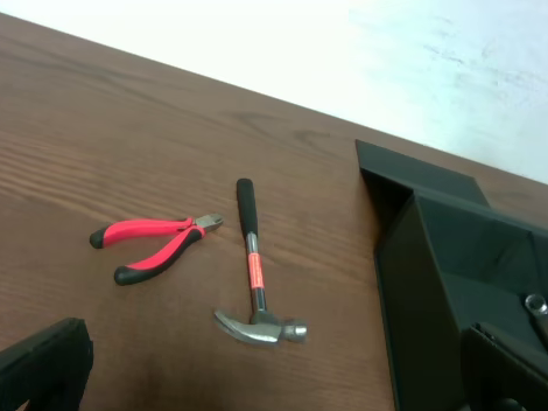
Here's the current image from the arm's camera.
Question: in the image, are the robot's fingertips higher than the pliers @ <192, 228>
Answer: no

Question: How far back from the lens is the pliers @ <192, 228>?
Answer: 31.7 cm

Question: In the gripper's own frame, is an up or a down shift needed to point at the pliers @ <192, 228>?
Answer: down

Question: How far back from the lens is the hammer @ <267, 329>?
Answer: 26.7 cm

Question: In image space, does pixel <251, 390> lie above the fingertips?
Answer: no

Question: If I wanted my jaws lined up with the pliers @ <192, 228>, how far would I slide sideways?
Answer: left 7.0 cm

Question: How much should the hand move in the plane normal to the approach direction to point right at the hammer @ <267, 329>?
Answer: left 0.6 cm, down 12.2 cm

